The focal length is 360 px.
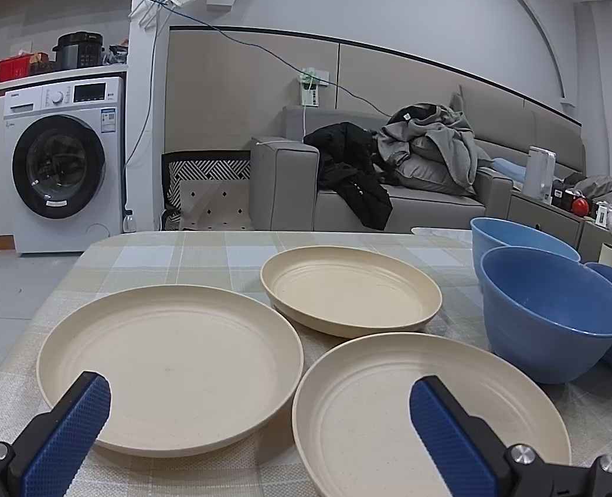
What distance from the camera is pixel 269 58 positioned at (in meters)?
2.276

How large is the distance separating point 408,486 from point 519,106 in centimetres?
377.7

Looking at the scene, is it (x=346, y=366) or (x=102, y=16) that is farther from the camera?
(x=102, y=16)

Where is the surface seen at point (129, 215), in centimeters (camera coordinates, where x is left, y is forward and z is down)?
(97.2, 182.4, -19.8)

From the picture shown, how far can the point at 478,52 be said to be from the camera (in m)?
2.704

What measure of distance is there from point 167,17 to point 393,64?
5.535 ft

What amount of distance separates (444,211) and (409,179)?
33.4 centimetres

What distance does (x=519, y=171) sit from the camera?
248.6cm

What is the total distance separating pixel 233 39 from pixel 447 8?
1.945 m

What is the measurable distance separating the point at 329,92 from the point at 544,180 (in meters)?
1.587

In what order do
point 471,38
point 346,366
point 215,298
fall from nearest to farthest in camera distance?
1. point 346,366
2. point 215,298
3. point 471,38

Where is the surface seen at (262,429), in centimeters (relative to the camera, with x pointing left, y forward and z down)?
(2.9, 24.3, 13.5)

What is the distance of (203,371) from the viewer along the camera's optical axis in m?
0.296

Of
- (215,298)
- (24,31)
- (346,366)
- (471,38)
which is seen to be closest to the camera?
(346,366)

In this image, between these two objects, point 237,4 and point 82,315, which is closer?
point 82,315

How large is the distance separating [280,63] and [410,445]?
2540mm

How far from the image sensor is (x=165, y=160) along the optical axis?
2279 millimetres

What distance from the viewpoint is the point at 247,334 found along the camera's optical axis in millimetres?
363

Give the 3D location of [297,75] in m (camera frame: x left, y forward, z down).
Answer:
(0.029, 2.355, -1.236)

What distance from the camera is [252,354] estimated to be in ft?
1.083

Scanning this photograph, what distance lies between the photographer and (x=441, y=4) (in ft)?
8.134

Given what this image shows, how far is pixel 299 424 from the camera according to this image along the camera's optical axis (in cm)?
22.2

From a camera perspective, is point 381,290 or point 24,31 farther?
point 24,31
